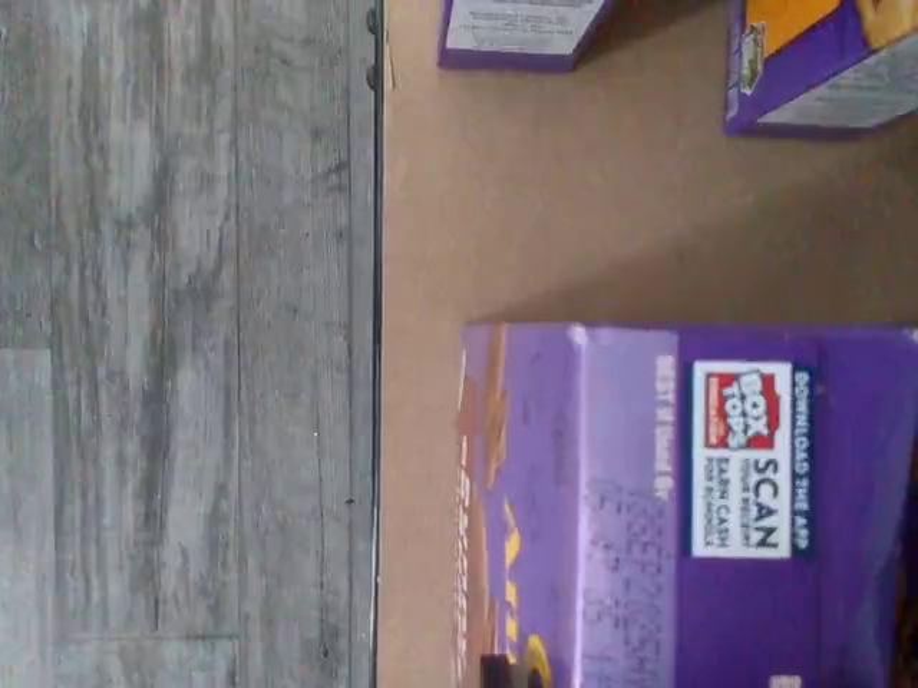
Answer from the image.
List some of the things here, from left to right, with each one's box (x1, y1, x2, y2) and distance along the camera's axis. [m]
1. purple cardboard box: [437, 0, 614, 72], 0.268 m
2. purple cardboard box: [453, 324, 918, 688], 0.109 m
3. purple cardboard box: [724, 0, 918, 136], 0.246 m

